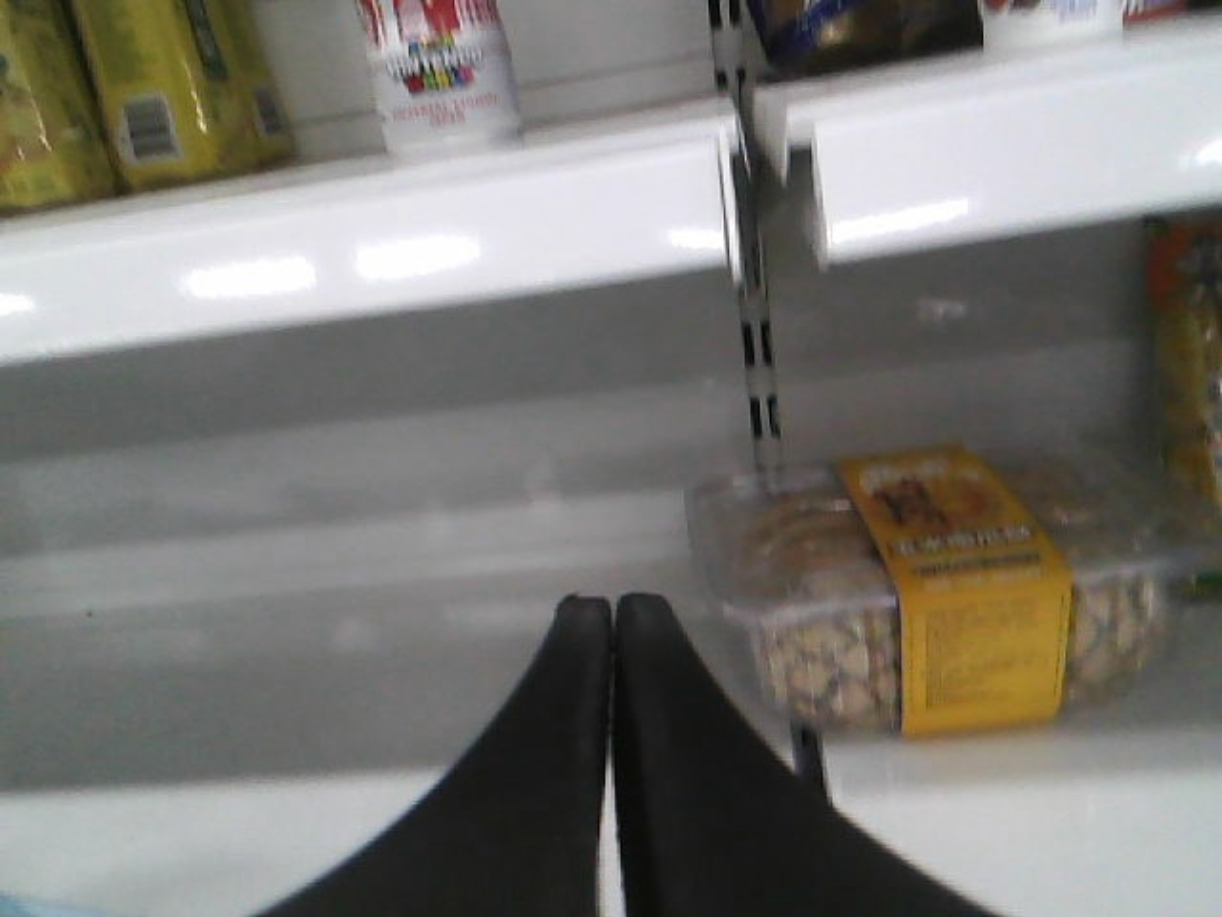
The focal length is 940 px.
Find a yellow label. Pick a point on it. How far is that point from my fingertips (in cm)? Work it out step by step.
Where the fingertips would meet: at (612, 662), depth ≈ 12.0 cm
Yellow label: at (982, 581), depth ≈ 40.6 cm
Ahead = object depth − fingertip depth = 40.6 − 12.0 = 28.6 cm
Right of the fingertips ≈ 15.9 cm
Down from the fingertips ≈ 3.6 cm
Straight-line distance = √(ahead² + right² + down²) = √(28.6² + 15.9² + 3.6²) = 32.9 cm
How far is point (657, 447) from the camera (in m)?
0.638
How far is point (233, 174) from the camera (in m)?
0.492
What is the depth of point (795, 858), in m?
0.064
